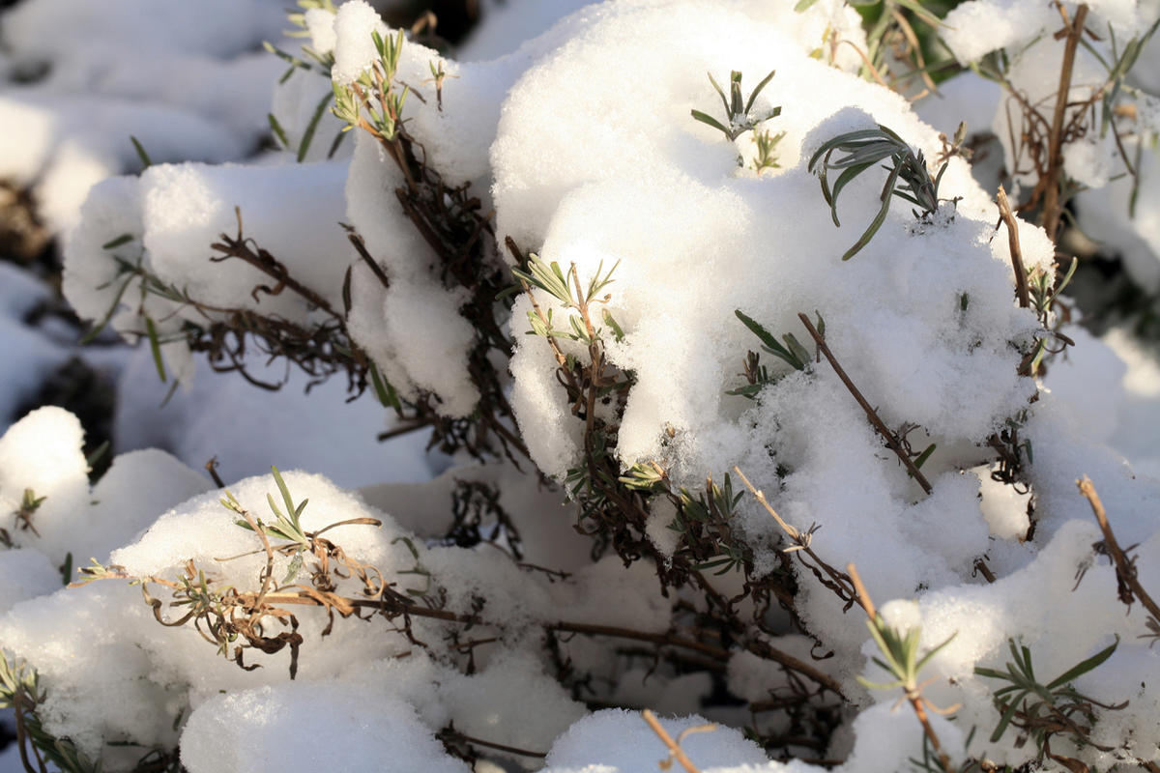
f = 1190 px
depth check: the green leaf near (876,220) vs the spot at (591,129), which is farther
[A] the green leaf near (876,220)
[B] the spot at (591,129)
B
Depth to the small green sprig near (1043,697), please.
[A] 21 inches
[B] 13 inches
B
How far is it from the green leaf near (876,220) over to the dry twig near (868,408) (inches)? Round it.
2 inches
